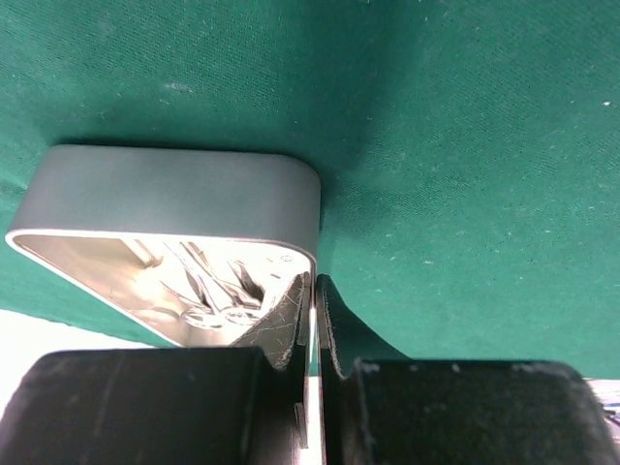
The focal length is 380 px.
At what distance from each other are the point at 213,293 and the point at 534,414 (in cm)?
17.7

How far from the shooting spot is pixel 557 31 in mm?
73

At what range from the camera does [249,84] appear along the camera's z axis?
9.5 centimetres

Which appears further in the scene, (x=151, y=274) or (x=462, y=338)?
(x=462, y=338)

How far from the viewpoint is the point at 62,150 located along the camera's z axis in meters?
0.116

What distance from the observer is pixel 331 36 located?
0.080 m

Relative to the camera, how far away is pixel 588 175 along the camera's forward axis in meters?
0.108

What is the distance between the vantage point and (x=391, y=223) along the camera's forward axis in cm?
14.5

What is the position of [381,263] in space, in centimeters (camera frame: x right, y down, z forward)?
(3.0, 1.2, 18.1)

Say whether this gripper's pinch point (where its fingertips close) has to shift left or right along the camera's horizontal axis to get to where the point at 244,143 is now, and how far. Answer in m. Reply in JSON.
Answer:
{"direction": "left", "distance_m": 0.021}

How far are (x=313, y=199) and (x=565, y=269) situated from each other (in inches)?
4.69

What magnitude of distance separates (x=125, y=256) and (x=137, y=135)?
6.7 cm

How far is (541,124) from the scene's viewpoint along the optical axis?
0.093 metres

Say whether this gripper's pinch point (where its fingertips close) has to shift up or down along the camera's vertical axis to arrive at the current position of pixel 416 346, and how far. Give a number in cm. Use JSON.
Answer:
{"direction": "down", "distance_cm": 7.4}

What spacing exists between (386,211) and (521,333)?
175mm

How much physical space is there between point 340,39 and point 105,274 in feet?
0.435

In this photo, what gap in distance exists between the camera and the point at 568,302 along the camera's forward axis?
0.636 ft

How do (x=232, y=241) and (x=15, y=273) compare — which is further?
(x=15, y=273)

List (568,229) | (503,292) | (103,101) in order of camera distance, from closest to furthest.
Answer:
(103,101)
(568,229)
(503,292)

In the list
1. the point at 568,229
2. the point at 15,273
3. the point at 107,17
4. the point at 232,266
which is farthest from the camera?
the point at 15,273

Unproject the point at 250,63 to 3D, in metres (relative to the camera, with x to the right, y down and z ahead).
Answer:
(-0.016, -0.041, 0.089)

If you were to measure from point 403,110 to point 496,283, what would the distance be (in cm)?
12.2

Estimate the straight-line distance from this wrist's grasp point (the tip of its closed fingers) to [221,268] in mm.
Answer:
47

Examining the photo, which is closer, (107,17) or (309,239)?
(107,17)

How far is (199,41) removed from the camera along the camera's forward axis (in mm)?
85

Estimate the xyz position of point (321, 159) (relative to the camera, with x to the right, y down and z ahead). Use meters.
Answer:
(0.001, -0.024, 0.117)

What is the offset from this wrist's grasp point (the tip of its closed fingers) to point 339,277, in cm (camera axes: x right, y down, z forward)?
(1.3, 0.3, 5.3)
